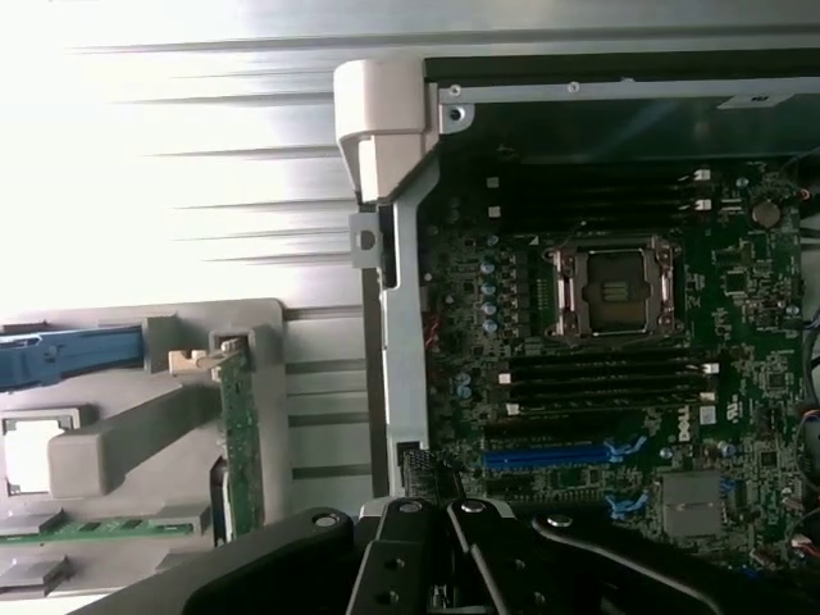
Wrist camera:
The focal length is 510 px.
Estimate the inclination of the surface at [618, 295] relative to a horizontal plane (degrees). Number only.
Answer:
1
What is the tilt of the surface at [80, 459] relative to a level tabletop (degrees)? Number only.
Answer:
2
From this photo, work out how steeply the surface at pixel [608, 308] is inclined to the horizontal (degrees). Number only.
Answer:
2
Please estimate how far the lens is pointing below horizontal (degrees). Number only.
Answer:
89
